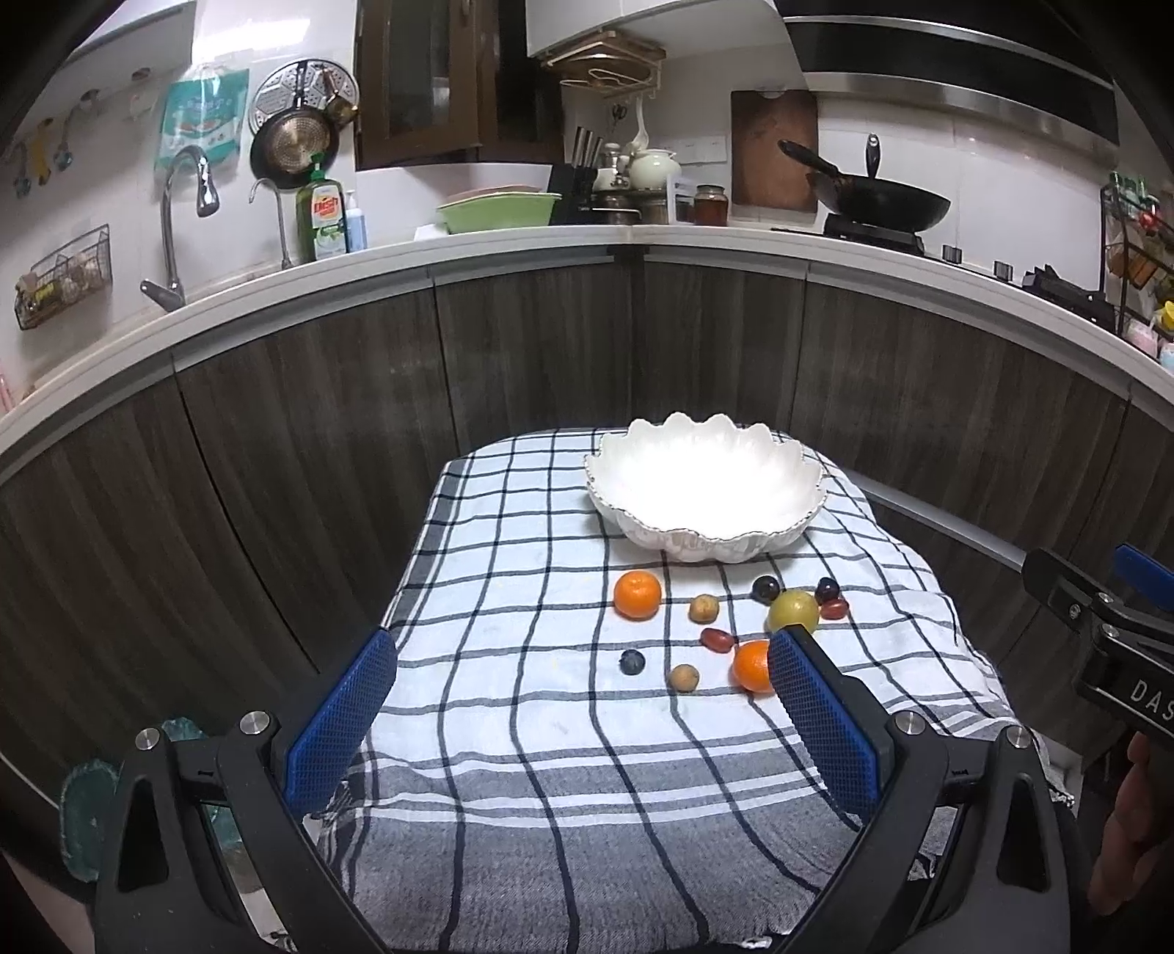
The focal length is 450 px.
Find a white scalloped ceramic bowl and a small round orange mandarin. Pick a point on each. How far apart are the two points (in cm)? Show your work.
White scalloped ceramic bowl: at (704, 547), depth ~ 40.8 cm
Small round orange mandarin: at (636, 595), depth ~ 38.9 cm
Difference in the image plane ~ 7.7 cm
Depth difference = 40.8 - 38.9 = 1.9 cm
Straight-line distance = sqrt(difference in the image plane**2 + depth difference**2) = sqrt(7.7**2 + 1.9**2) = 7.9 cm
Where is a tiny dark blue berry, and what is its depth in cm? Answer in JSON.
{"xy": [630, 663], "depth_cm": 34.7}
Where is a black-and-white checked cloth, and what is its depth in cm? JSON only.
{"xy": [513, 734], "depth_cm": 30.3}
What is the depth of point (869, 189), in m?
0.545
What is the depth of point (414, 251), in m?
0.530
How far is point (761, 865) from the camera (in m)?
0.199
